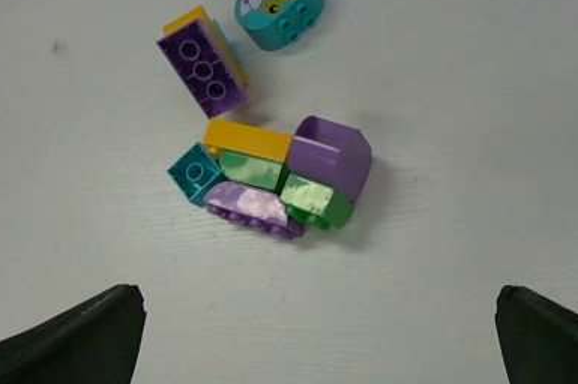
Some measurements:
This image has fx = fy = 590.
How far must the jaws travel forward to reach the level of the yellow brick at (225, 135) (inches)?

Close to 8.6 in.

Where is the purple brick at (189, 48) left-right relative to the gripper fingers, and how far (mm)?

I'd say 86 mm to the left.

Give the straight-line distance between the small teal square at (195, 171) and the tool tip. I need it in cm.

Looks like 28.5 cm.

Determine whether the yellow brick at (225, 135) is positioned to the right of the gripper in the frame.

no

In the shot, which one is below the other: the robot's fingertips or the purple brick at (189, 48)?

In the shot, the robot's fingertips are below the purple brick at (189, 48).

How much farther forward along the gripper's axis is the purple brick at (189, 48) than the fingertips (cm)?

25.9 cm in the pointing direction.

